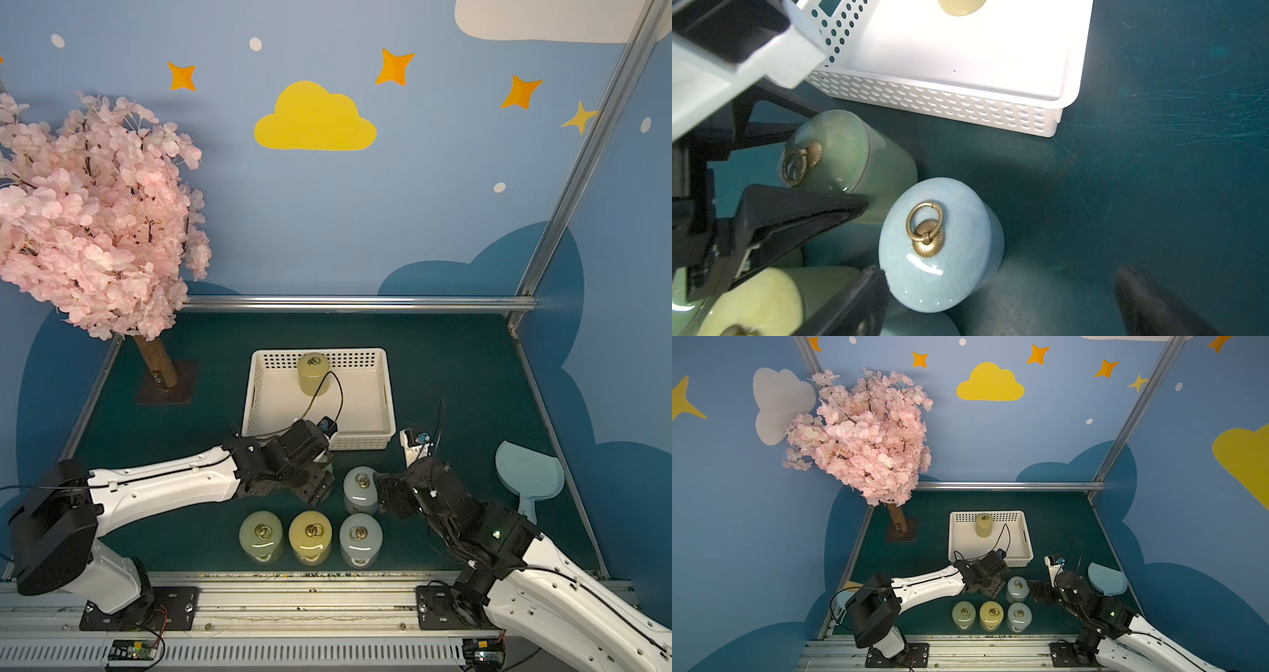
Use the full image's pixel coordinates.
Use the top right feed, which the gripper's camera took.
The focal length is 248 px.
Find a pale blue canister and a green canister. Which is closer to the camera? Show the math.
Pale blue canister: at (942, 245), depth ≈ 16.4 cm
Green canister: at (849, 154), depth ≈ 19.2 cm
Depths: 16.4 < 19.2
Closer to the camera: pale blue canister
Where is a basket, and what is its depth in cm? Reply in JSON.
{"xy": [934, 104], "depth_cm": 27.3}
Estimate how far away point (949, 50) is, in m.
0.350
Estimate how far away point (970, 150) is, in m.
0.290
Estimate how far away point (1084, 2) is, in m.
0.248
